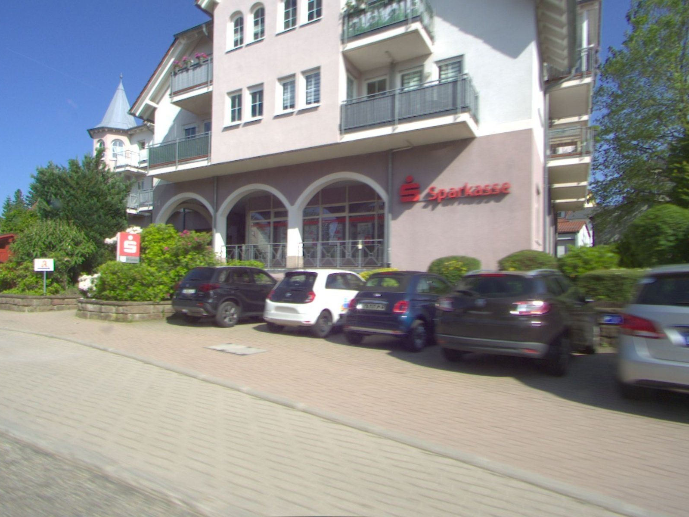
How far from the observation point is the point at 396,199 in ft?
46.7

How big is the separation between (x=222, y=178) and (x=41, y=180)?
812cm

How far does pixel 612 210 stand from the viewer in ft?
99.0

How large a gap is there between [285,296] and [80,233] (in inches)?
510

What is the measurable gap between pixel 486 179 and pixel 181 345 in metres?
9.67

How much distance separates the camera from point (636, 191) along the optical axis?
27.9m

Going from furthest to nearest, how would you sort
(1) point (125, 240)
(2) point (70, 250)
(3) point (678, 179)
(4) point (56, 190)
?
1. (3) point (678, 179)
2. (4) point (56, 190)
3. (2) point (70, 250)
4. (1) point (125, 240)

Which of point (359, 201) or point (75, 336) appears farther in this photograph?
point (359, 201)

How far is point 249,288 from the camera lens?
1156 centimetres

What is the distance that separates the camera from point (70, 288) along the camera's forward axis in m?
16.4

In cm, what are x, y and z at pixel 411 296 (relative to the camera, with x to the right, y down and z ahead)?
(125, 69, 803)

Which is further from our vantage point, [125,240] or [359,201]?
[359,201]

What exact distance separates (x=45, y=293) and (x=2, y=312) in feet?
5.22

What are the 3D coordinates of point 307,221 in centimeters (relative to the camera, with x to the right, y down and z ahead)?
(-169, -162, 1908)

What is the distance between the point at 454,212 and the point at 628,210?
20533 mm

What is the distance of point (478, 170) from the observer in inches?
515

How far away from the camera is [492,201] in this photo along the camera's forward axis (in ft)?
42.2

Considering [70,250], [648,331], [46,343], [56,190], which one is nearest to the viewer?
[648,331]

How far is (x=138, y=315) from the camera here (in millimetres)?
11773

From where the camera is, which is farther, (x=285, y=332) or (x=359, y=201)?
(x=359, y=201)

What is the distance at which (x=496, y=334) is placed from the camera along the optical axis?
19.3ft

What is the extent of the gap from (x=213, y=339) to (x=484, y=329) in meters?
5.89

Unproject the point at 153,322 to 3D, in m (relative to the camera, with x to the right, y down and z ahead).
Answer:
(-5.37, 1.74, 11.53)
